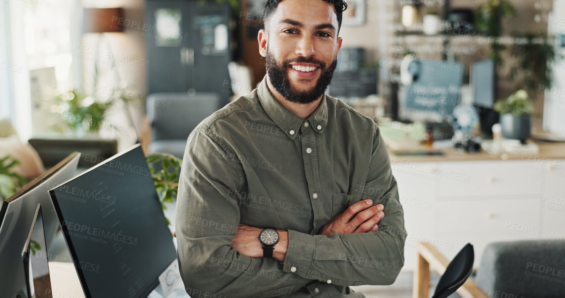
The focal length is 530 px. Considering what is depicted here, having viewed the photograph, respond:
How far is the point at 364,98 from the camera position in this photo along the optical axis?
17.5 feet

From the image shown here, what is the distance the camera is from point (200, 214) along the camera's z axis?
49.6 inches

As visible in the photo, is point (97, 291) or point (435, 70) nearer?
point (97, 291)

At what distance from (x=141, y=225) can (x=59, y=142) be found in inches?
125

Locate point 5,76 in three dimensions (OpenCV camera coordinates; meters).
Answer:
(-2.52, -0.66, 4.78)

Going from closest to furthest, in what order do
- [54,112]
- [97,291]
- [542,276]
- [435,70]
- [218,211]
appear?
1. [97,291]
2. [218,211]
3. [542,276]
4. [435,70]
5. [54,112]

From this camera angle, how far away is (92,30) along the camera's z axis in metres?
5.39

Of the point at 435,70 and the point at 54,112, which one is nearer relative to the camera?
the point at 435,70

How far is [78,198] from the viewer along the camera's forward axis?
1.03m

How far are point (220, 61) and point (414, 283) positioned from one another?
4232 millimetres

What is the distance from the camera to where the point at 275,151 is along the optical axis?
1401 millimetres

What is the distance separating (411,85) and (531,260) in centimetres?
213

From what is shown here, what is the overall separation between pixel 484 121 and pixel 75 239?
2.93 meters

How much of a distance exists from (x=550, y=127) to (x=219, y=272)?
18.5ft

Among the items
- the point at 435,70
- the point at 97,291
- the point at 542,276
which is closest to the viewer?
the point at 97,291

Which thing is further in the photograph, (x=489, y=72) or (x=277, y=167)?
(x=489, y=72)

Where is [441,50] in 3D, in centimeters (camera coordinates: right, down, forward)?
(181, -112, 596)

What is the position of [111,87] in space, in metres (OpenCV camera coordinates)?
(-1.95, -0.70, 6.01)

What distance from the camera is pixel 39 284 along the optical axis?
98 centimetres

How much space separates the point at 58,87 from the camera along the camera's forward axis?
18.3ft

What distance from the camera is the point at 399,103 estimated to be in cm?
574

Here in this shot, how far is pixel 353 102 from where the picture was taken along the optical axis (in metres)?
5.15

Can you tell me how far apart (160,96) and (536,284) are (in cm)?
408
